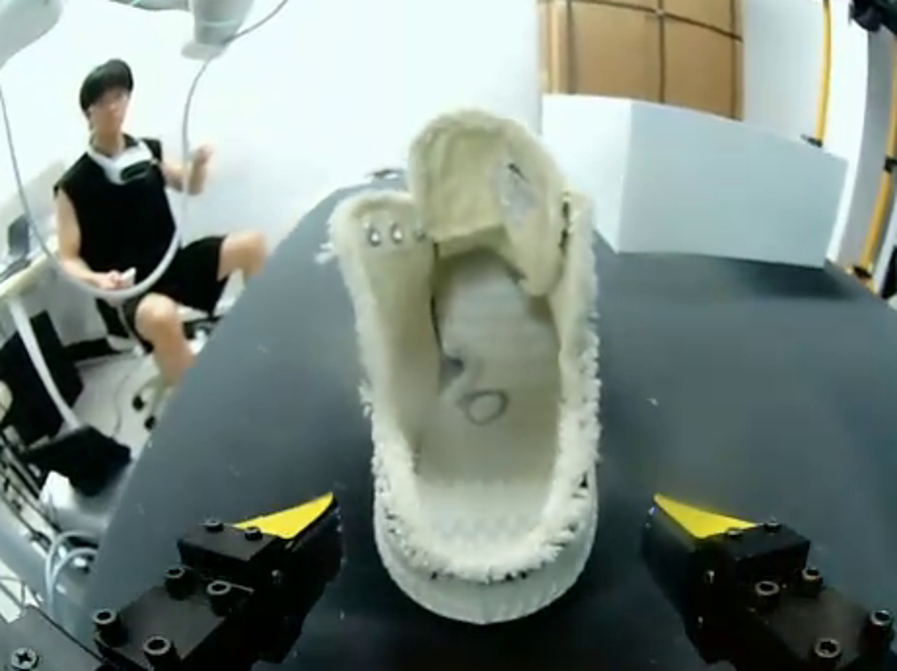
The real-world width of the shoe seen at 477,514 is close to 7.6 cm.
